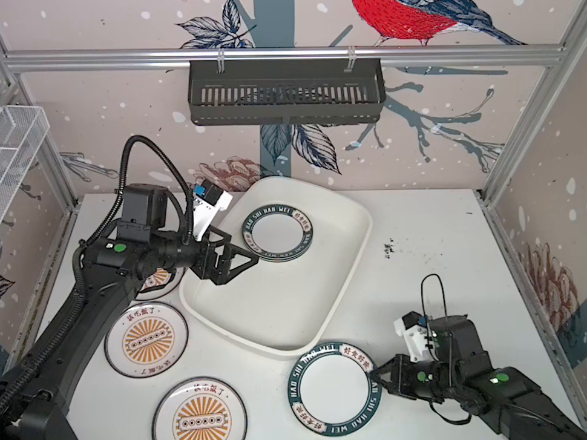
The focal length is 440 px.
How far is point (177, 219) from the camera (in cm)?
64.2
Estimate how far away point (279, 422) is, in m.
0.843
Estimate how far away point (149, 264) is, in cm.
60.1
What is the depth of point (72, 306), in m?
0.507
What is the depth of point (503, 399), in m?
0.577
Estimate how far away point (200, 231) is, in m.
0.691
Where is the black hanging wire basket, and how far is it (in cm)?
(246, 95), 107.0 cm
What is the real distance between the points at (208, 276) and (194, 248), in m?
0.049
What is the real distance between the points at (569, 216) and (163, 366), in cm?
91.6
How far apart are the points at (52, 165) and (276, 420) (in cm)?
84.8
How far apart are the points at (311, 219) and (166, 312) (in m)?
0.437
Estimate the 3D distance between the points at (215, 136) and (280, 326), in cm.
51.4
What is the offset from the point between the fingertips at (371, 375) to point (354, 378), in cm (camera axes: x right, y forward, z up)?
-3.0, 0.8, -0.8
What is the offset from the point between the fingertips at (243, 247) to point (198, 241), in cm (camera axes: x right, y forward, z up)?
-6.8, -7.7, 1.3
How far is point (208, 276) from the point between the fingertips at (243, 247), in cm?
10.5
